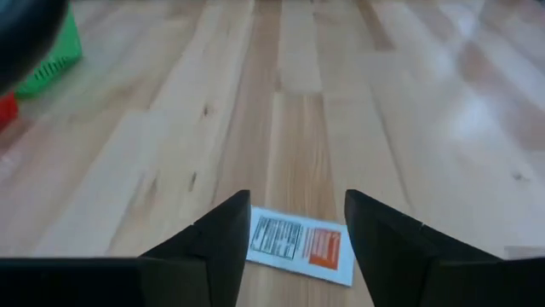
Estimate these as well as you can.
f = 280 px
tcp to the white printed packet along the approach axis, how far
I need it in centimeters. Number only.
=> 3.1
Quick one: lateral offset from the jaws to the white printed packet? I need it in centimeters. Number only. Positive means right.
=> 0.4
